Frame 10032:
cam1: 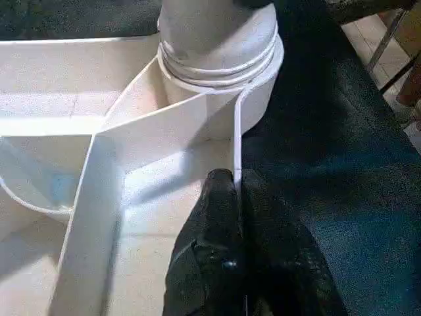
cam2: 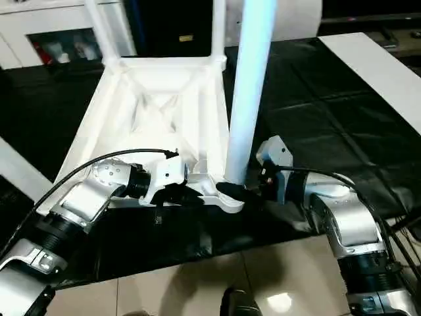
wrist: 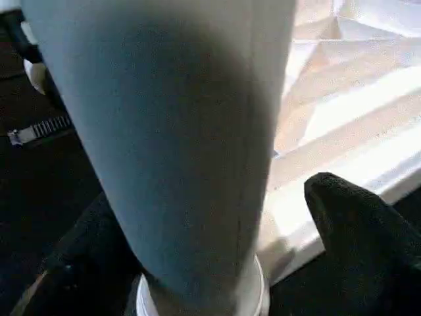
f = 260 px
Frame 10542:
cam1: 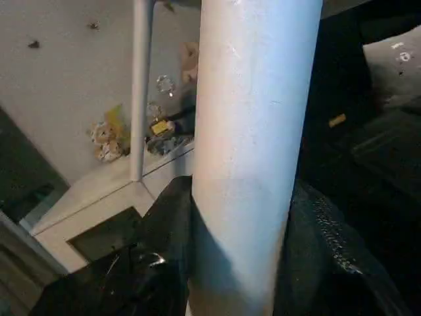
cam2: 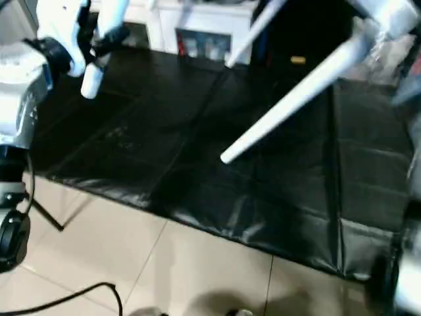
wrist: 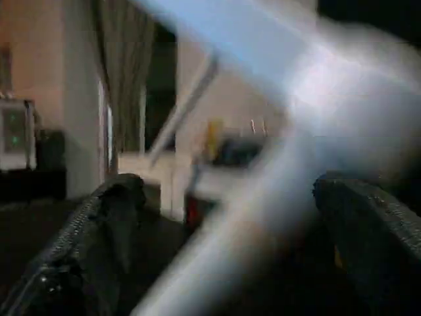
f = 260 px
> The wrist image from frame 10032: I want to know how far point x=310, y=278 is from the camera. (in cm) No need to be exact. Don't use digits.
sixteen centimetres
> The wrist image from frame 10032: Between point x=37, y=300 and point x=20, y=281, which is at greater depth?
point x=20, y=281
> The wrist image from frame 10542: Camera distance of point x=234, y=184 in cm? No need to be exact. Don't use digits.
sixty-nine centimetres
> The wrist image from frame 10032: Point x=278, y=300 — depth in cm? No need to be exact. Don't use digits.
fifteen centimetres
